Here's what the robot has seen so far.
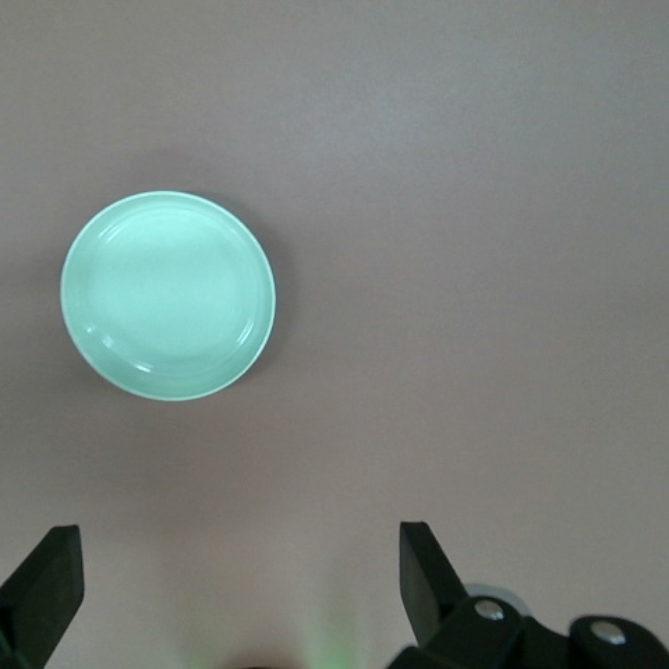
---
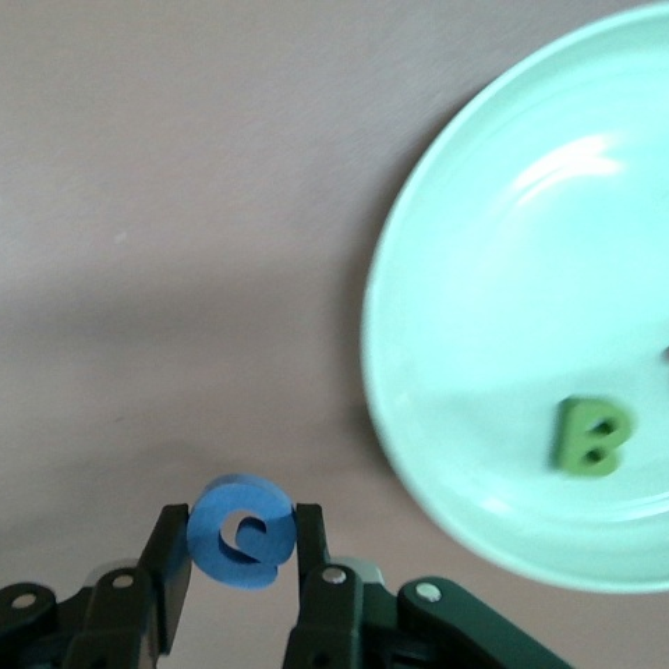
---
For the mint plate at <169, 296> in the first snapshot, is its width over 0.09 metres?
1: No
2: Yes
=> 2
